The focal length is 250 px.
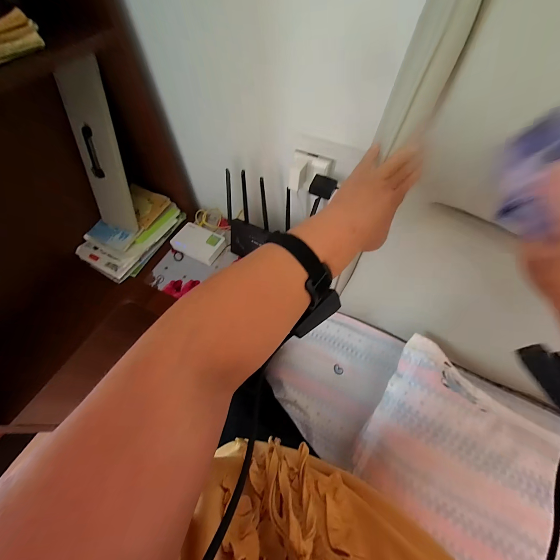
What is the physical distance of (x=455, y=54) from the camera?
10.30 inches

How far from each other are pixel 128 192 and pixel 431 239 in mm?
794

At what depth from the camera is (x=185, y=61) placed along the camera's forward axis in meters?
0.687

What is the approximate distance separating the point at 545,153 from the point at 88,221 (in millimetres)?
1039

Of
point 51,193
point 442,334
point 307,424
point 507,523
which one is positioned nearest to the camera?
point 507,523

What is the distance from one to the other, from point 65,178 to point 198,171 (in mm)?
354

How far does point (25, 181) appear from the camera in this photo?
53.9cm

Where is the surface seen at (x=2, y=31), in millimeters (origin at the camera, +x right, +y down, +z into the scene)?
(-427, -383, 382)

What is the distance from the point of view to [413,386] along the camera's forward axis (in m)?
0.469

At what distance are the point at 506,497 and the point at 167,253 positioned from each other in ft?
3.108

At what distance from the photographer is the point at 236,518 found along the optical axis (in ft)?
0.692

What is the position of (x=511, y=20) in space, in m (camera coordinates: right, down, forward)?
(0.269, -0.301, 0.288)

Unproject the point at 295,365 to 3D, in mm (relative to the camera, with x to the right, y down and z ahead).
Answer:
(40, 221, 643)

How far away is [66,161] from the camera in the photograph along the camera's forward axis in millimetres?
671

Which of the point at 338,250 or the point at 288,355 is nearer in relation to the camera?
the point at 338,250

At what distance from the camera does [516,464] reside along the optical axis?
0.389m

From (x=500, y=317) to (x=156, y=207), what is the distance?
94.6 centimetres

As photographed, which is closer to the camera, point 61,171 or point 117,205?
point 61,171

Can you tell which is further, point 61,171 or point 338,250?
point 61,171

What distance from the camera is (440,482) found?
39.2 centimetres

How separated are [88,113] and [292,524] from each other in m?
0.862

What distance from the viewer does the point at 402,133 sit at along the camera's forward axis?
1.000 ft

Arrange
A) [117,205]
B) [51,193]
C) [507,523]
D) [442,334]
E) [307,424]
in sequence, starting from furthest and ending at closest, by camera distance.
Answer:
[117,205]
[51,193]
[307,424]
[442,334]
[507,523]
